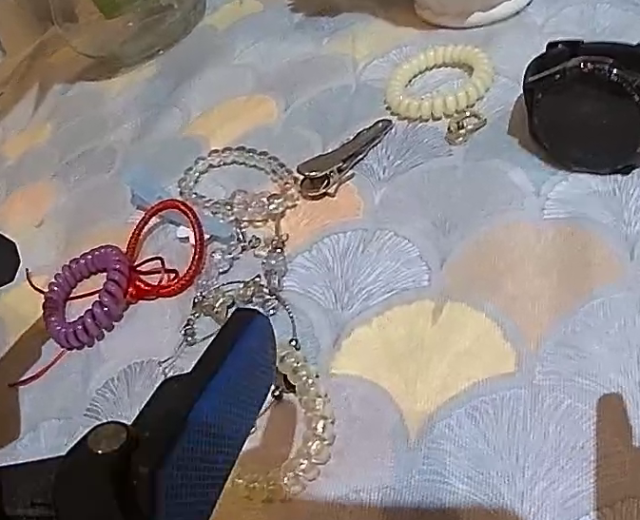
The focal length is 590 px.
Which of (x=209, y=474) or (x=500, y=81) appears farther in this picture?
(x=500, y=81)

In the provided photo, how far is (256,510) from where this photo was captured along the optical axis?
6.53 inches

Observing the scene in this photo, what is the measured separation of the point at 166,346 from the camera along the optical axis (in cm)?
22.1

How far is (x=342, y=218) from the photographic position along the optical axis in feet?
0.768

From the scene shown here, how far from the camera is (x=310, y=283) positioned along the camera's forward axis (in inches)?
8.55

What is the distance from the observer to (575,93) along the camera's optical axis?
18.7 cm

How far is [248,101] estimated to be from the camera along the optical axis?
0.320 m

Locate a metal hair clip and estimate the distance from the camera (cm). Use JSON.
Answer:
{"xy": [341, 150], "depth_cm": 26.3}

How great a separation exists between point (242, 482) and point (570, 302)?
0.118 meters

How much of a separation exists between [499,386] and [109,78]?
37.3 centimetres

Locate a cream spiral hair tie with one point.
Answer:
(441, 88)

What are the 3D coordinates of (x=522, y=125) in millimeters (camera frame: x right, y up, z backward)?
(86, 57, -233)

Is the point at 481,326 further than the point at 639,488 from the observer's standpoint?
Yes

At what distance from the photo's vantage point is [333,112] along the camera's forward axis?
0.935ft

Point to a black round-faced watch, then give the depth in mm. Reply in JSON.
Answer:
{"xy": [593, 117], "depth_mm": 188}

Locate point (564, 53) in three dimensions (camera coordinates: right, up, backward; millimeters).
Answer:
(101, 87, -219)

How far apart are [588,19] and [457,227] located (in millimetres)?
158

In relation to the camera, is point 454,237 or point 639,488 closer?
point 639,488

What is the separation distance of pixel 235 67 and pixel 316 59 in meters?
0.059

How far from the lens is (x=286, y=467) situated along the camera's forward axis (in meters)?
0.172

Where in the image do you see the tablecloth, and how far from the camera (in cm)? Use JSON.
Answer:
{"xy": [579, 288], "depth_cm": 17.4}

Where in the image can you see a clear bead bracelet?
[308, 431]
